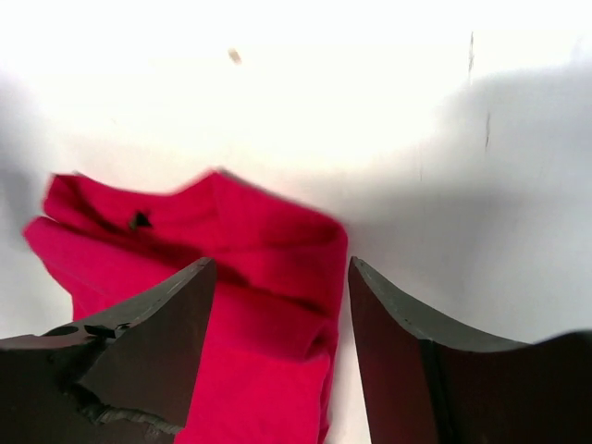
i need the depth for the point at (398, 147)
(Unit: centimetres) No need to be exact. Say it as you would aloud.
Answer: Seventeen centimetres
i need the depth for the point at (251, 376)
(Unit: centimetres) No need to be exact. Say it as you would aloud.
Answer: Twenty-three centimetres
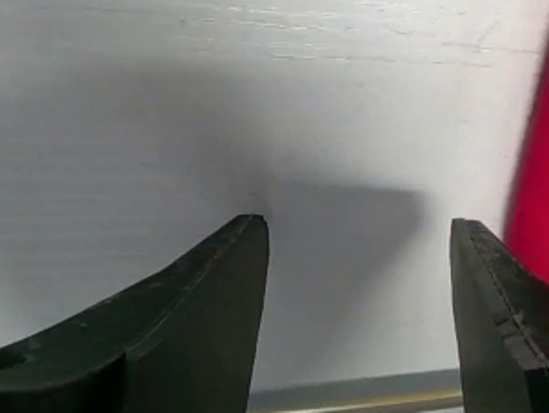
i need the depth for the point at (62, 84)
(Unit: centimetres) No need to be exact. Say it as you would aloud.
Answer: Thirteen centimetres
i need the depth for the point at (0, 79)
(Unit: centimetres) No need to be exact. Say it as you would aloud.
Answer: Thirteen centimetres
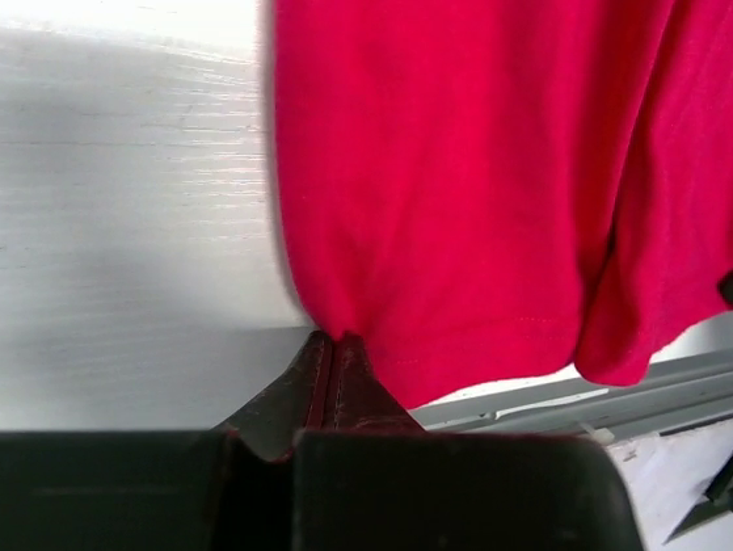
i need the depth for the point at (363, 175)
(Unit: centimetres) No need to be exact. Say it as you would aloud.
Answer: Twelve centimetres
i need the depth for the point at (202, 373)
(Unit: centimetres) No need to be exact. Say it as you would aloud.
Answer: Fourteen centimetres
